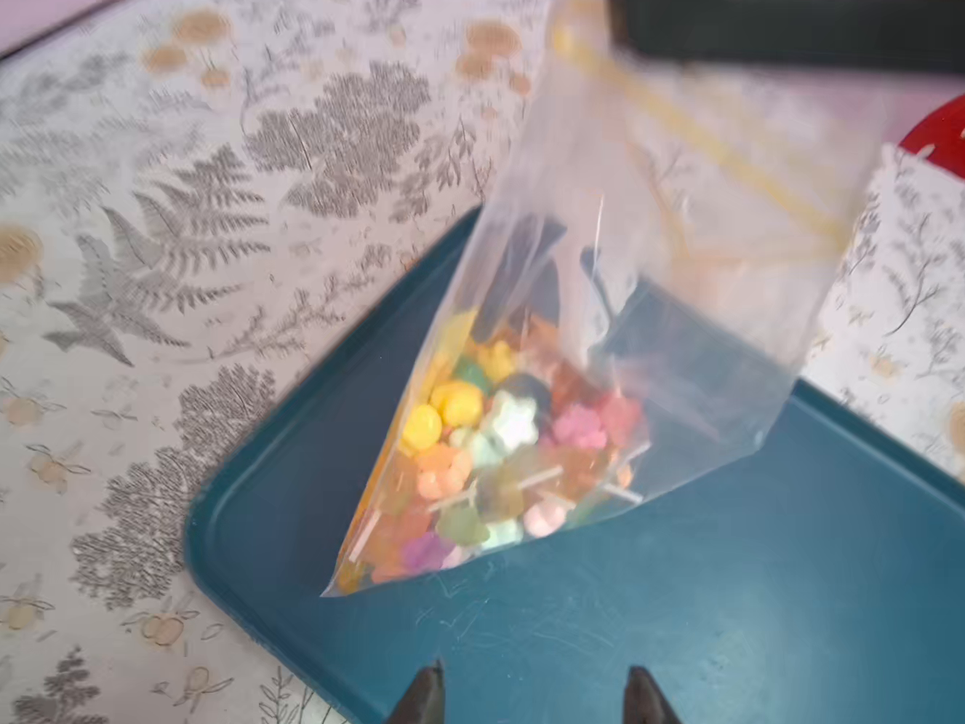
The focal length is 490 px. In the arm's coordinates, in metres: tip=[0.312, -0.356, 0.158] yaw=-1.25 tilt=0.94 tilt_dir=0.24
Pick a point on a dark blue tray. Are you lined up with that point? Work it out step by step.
Dark blue tray: pixel (814, 587)
Going straight down, the gripper lands at: (505, 676)
Gap right in the image: about 0.162 m
Gap up in the image: about 0.038 m
Image right, in the arm's axes = (cos(yaw), sin(yaw)) = (cos(-1.25), sin(-1.25)) = (0.315, -0.949)
Image up, in the arm's axes = (-sin(yaw), cos(yaw)) = (0.949, 0.315)
Move = gap right * image right + gap up * image up = 0.162 * (0.315, -0.949) + 0.038 * (0.949, 0.315) = (0.087, -0.142) m
Goal = tip + move = (0.312, -0.356) + (0.087, -0.142) = (0.399, -0.498) m
Length of the move = sqrt(0.087^2 + (-0.142)^2) = 0.167 m
Lined up (within 0.02 m)? 0.167 >= 0.02, so no
